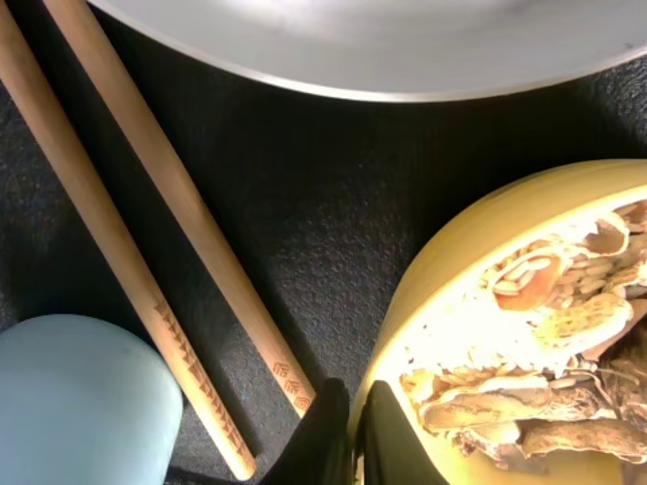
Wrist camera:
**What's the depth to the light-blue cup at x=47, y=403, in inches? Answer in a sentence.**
The range from the camera to the light-blue cup at x=47, y=403 is 4.0 in.

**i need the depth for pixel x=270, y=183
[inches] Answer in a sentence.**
Looking through the camera, pixel x=270, y=183 is about 4.3 in away.

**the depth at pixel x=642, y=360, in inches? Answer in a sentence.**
In this image, the depth of pixel x=642, y=360 is roughly 3.6 in.

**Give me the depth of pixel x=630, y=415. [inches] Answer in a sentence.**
Pixel x=630, y=415 appears at a camera distance of 3.7 in.

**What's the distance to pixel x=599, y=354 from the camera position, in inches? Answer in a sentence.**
Pixel x=599, y=354 lies at roughly 3.8 in from the camera.

